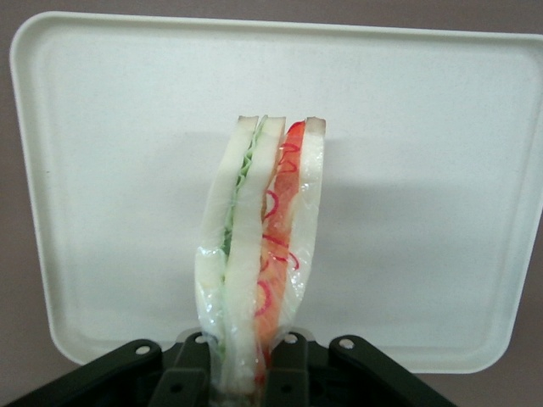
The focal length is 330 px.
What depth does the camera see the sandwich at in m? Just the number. 0.113
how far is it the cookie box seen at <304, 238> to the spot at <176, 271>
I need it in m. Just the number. Not in view
